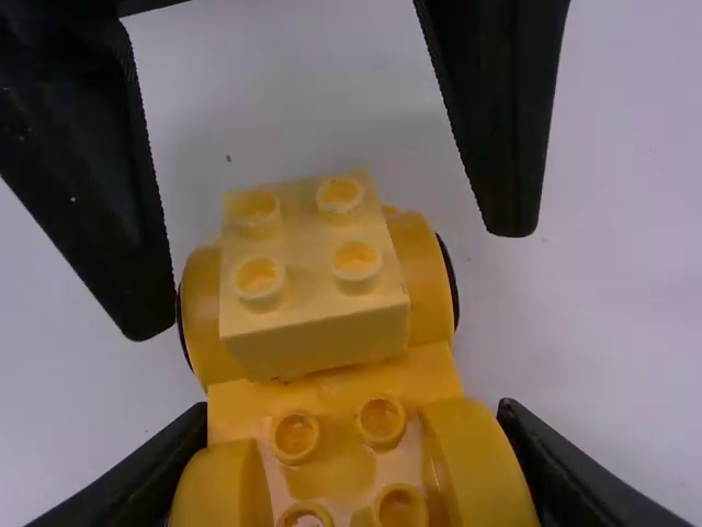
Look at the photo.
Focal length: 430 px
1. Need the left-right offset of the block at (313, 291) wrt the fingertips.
8mm left.
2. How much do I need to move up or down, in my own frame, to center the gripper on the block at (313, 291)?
36mm up.
